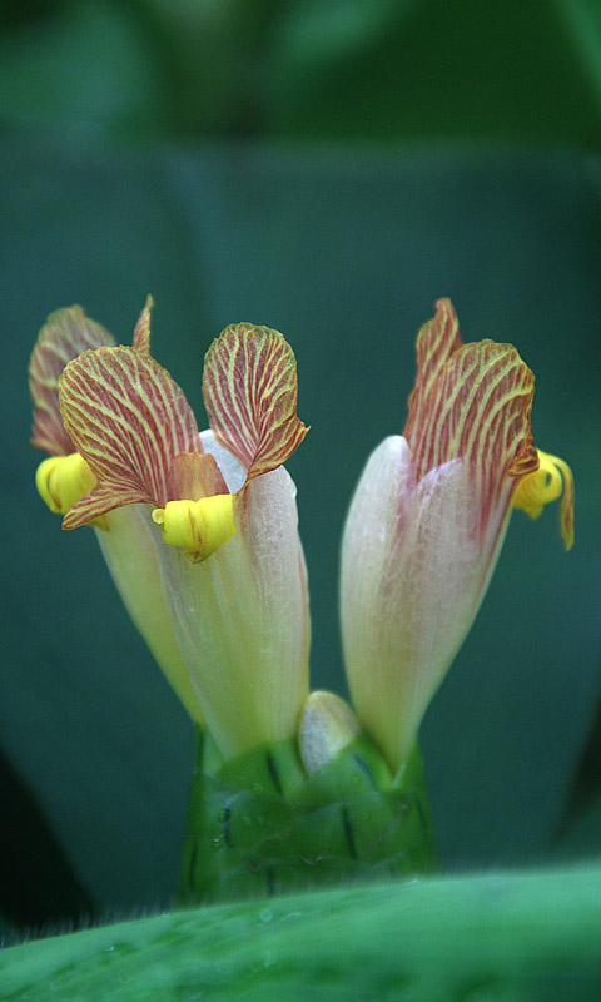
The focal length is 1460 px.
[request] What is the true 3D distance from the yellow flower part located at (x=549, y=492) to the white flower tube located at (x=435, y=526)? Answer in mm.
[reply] 14 mm.
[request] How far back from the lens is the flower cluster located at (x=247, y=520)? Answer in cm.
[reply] 15.4 cm.
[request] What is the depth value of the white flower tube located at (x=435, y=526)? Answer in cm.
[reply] 15.8 cm.
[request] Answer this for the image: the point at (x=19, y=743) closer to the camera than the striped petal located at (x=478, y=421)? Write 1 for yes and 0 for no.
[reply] 0
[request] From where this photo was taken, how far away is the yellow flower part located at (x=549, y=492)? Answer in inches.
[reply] 6.4 in.
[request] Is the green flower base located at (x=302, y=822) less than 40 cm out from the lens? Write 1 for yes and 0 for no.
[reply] 1
